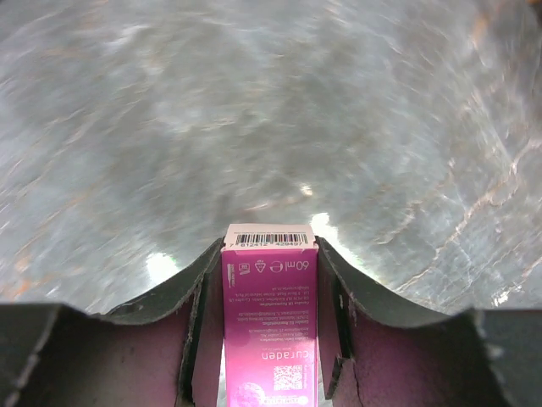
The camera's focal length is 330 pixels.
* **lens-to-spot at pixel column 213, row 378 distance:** 10.2 cm
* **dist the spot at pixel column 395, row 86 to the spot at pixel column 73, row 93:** 23.0 cm
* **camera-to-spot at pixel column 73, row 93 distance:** 22.4 cm
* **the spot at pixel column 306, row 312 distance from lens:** 12.5 cm
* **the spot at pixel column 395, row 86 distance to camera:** 25.0 cm
